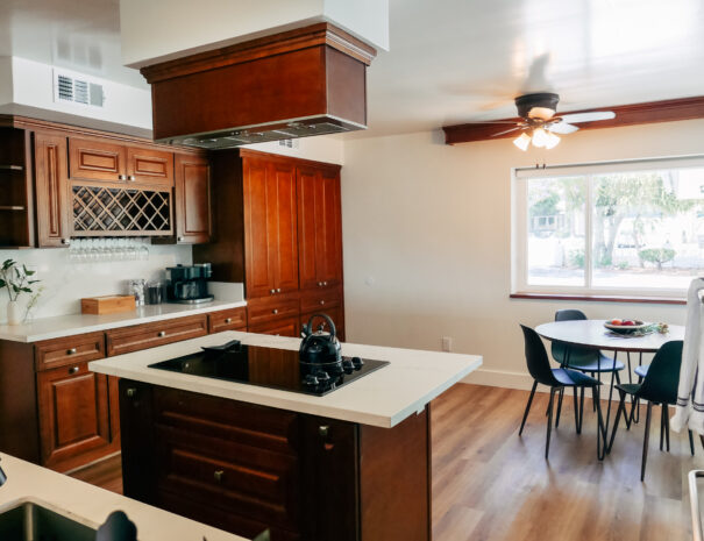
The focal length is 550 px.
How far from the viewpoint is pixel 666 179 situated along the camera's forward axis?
15.3ft

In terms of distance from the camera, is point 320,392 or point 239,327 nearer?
point 320,392

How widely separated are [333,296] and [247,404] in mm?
3692

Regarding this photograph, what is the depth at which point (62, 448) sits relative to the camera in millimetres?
3377

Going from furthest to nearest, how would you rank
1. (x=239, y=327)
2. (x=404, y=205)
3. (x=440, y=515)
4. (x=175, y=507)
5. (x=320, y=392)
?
(x=404, y=205), (x=239, y=327), (x=440, y=515), (x=175, y=507), (x=320, y=392)

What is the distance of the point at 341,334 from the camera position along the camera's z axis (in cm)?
595

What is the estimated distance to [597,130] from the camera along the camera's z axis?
4.68m

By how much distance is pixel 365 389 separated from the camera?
200 cm

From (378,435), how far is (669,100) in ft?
12.5

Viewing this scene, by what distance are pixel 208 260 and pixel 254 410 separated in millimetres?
2960

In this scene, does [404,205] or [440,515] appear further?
[404,205]

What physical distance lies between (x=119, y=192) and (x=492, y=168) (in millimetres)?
3207

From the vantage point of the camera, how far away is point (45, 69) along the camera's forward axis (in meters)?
3.19

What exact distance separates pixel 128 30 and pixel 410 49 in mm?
1481

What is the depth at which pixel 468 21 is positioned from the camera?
2.66m

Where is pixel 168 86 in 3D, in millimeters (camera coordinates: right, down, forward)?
(-768, -768, 2314)

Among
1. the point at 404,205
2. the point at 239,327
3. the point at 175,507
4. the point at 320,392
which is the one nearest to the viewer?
the point at 320,392

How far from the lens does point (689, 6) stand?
98.4 inches

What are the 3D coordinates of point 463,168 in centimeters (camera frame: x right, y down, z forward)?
(106, -97, 525)

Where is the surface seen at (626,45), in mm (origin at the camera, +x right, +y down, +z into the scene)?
(1491, -1219, 3010)

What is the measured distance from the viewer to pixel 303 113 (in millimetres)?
1994

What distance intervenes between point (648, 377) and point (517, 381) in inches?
77.8
